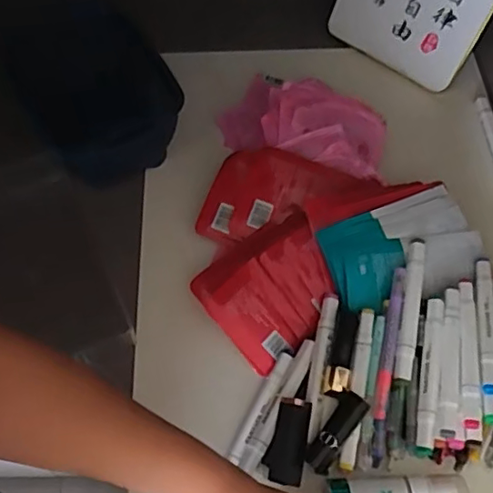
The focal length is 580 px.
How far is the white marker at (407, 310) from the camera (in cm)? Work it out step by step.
Opposite edges: (418, 239), (402, 380)
Physical size across the line of sight ≈ 13.8 cm
Apparent size = √((418 - 402)² + (380 - 239)²) = 142 px
Distance from the camera = focal length × physical size / apparent size = 580 × 13.8 / 142 = 56.4 cm
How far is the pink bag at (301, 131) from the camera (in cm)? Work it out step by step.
Opposite edges: (219, 116), (383, 151)
Physical size across the line of sight ≈ 20.7 cm
Apparent size = √((383 - 219)² + (151 - 116)²) = 168 px
Distance from the camera = focal length × physical size / apparent size = 580 × 20.7 / 168 = 71.5 cm
